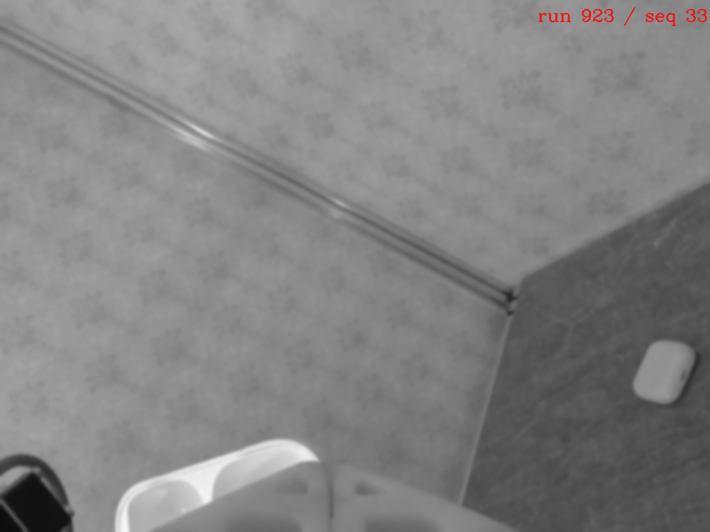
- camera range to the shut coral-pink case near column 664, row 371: 44.8 centimetres
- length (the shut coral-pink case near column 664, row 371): 6.2 centimetres
